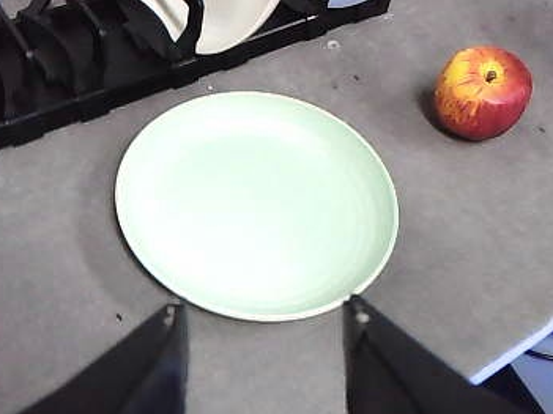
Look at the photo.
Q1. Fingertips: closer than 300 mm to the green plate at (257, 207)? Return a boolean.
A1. False

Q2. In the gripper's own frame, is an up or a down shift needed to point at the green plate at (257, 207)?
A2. Down

